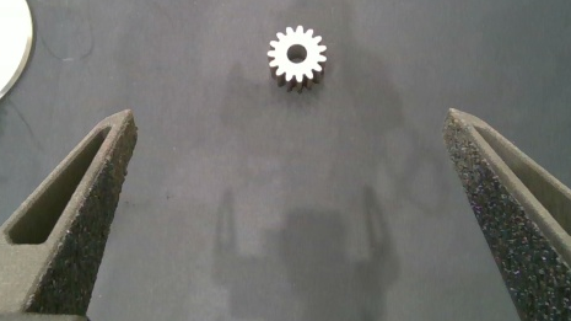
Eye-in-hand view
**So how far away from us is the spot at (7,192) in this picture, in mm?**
Its depth is about 300 millimetres.

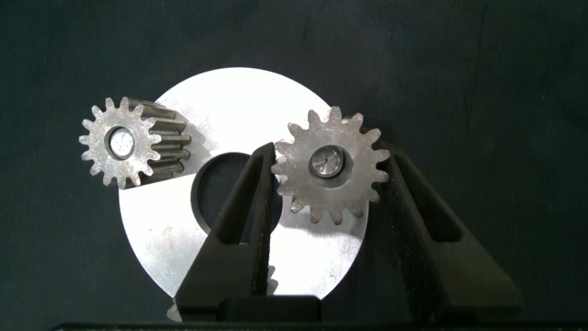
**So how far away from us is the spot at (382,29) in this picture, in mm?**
Its depth is about 149 millimetres.

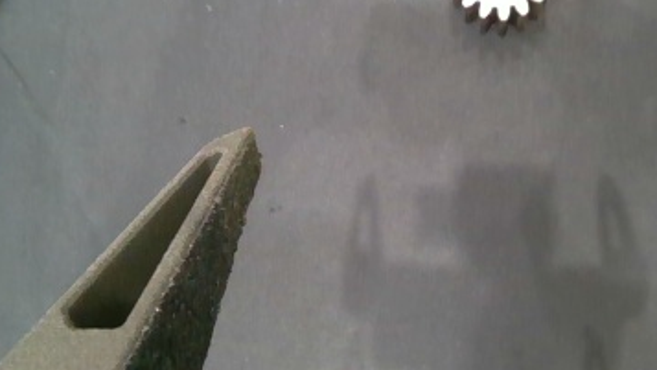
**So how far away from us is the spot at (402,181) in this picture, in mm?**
Its depth is about 263 millimetres.

